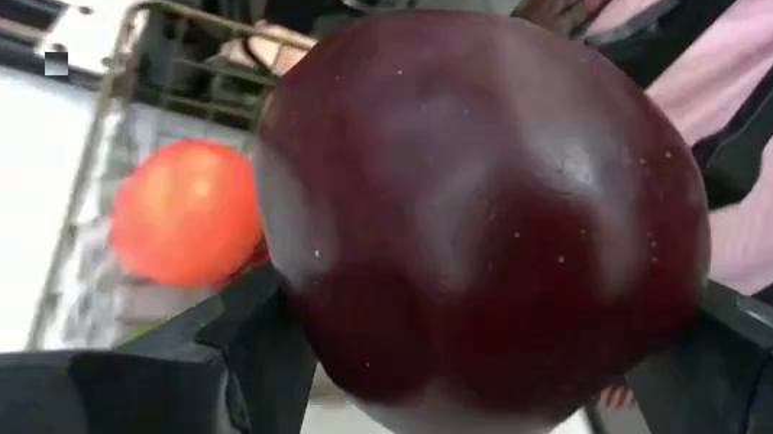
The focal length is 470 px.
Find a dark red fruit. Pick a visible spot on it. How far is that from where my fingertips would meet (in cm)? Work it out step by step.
Where the fingertips would meet: pixel (463, 260), depth ≈ 11.0 cm
Dark red fruit: pixel (484, 204), depth ≈ 5.9 cm
Forward = object depth − fingertip depth = 5.9 − 11.0 = -5.1 cm
Right of the fingertips ≈ -0.2 cm
Down from the fingertips ≈ -1.6 cm
Straight-line distance = √(forward² + right² + down²) = √((-5.1)² + (-0.2)² + (-1.6)²) = 5.3 cm
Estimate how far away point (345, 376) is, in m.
0.072
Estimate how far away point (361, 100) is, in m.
0.064
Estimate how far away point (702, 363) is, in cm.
7.1
